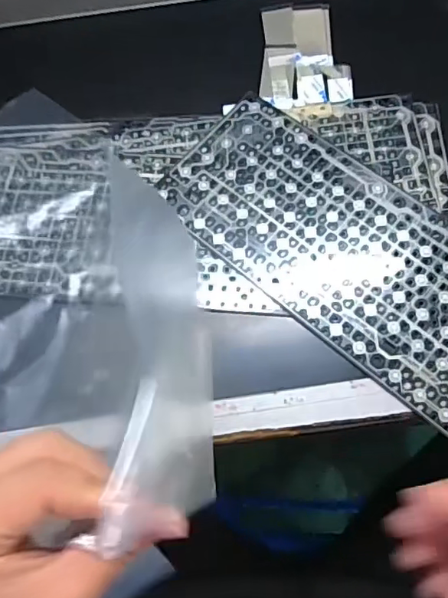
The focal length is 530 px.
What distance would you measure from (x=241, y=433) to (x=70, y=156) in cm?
24.9

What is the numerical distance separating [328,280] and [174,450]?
0.559ft

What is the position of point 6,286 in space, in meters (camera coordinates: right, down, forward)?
(-0.149, -0.010, 0.390)

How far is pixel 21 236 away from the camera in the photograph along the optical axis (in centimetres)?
40.3

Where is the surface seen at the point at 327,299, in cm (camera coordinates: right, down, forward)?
(7.0, 0.0, 35.1)

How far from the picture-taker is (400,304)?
343 millimetres

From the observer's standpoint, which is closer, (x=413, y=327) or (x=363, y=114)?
(x=413, y=327)

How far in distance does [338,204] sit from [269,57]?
0.149 meters

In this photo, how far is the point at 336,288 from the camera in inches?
13.88

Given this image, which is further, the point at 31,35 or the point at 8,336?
the point at 31,35

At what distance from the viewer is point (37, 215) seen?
16.02 inches

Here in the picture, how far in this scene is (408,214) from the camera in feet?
1.179

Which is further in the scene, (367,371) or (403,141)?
(403,141)

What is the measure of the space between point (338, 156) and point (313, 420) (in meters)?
0.191

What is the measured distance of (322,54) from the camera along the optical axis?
1.389 feet

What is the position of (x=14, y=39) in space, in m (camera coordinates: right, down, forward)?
(-0.203, -0.256, 0.536)

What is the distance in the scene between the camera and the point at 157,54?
566 millimetres

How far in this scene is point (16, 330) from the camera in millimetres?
374

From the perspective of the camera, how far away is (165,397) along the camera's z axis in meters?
0.234

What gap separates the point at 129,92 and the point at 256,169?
0.860ft

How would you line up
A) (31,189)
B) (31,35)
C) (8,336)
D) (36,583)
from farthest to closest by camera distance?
1. (31,35)
2. (31,189)
3. (8,336)
4. (36,583)

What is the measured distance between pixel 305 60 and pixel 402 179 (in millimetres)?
134

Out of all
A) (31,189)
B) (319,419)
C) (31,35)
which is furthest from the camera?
(31,35)
